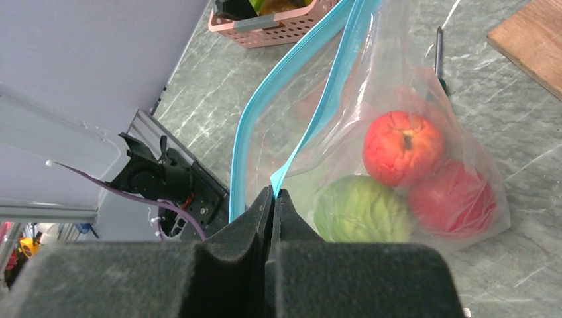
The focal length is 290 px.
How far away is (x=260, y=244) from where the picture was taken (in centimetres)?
7.8

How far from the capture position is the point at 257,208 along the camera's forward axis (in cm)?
11.1

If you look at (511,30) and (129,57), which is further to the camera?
(129,57)

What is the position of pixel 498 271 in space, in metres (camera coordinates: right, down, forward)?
(0.200, 0.108, 0.268)

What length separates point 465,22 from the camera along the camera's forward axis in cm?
33.3

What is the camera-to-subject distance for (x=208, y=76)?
0.588 m

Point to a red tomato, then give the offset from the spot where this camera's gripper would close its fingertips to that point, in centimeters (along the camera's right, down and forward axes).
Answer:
(403, 147), offset (10.0, -2.7, 8.1)

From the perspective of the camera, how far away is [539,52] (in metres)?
0.277

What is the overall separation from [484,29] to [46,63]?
727 mm

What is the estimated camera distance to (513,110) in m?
0.288

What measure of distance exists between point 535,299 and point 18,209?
0.859m

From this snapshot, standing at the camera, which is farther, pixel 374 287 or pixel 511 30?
pixel 511 30

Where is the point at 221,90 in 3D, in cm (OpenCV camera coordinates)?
(-12.6, -13.0, 55.6)

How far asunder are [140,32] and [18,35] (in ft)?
0.684

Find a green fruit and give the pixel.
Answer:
[361,209]

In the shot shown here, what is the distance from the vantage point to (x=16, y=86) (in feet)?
1.761

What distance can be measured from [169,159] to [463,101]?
50.2 centimetres

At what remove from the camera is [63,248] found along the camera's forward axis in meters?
0.033

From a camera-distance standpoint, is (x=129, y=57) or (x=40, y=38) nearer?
(x=40, y=38)
